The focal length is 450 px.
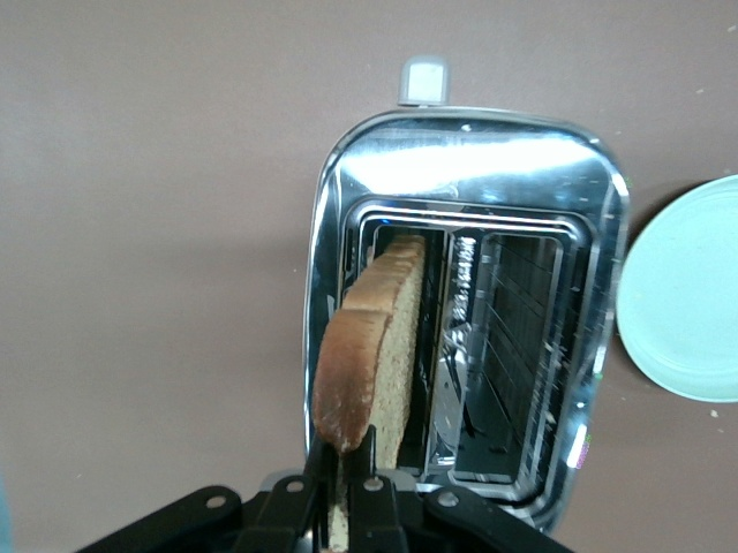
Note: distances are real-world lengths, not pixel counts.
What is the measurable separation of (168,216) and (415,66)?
268 mm

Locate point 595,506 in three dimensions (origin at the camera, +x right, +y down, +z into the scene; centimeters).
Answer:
(22.7, 22.9, 45.0)

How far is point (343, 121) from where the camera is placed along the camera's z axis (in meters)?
0.375

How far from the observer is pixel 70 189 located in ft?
1.309

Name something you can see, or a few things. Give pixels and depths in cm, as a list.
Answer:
- slice (379, 339): 14.9 cm
- toaster (461, 167): 20.3 cm

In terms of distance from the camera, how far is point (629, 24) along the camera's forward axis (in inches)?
13.74

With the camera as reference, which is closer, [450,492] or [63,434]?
[450,492]

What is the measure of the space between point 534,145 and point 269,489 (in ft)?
0.571

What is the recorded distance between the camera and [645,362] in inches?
15.56

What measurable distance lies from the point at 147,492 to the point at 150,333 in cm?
18.1

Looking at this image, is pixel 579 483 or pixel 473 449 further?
pixel 579 483

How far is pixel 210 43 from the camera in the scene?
14.39 inches

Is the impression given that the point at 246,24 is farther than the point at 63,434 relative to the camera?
No

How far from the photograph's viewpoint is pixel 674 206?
0.356 metres

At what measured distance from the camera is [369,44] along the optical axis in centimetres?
36.0

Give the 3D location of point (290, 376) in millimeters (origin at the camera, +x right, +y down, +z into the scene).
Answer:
(-80, 92, 431)

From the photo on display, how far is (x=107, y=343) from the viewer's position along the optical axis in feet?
1.420

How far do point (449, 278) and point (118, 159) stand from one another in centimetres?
33.2
